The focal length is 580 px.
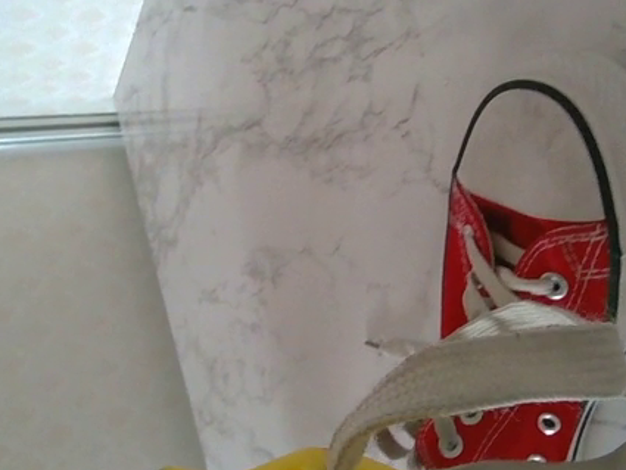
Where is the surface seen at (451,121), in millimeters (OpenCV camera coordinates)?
(67, -55, 281)

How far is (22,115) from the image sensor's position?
0.810 metres

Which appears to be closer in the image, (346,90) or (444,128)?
(444,128)

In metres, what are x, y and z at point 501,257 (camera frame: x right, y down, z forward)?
(0.071, 0.008, 0.216)

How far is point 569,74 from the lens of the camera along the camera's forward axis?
18.1 cm

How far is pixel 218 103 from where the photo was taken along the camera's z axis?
51.7 centimetres

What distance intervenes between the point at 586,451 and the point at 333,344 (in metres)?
0.199

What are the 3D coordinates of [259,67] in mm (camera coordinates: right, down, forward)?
(-40, -126, 441)

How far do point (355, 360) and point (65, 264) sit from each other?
0.563 metres

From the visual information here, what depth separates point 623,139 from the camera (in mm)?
175

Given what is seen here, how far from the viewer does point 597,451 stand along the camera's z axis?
23.6 cm

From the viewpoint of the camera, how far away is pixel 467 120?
0.272 meters

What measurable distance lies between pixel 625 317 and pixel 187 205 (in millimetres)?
502

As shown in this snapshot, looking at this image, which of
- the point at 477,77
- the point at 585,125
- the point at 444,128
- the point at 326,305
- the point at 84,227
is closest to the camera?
the point at 585,125

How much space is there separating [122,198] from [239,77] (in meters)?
0.467

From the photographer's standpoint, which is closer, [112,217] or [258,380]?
[258,380]

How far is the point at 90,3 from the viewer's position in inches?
24.84

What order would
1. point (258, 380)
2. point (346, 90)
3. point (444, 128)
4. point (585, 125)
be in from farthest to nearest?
point (258, 380) → point (346, 90) → point (444, 128) → point (585, 125)

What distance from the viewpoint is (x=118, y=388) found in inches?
30.94

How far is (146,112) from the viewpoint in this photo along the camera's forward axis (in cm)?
70.5

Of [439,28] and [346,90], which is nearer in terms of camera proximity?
[439,28]

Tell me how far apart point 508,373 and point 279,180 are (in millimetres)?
378

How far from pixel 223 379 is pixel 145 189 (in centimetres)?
28.3
